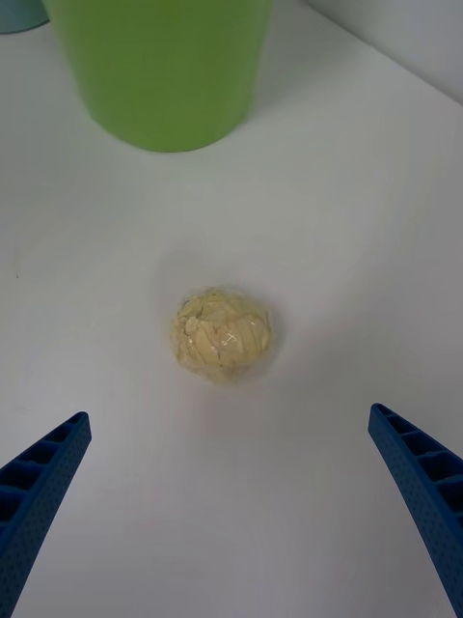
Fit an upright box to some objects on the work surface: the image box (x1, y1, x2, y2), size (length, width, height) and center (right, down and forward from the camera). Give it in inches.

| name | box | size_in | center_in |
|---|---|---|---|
| beige tape ball | [171, 288, 272, 383] | [2.4, 2.2, 2.1] | [-0.3, 0.8, 10.0] |

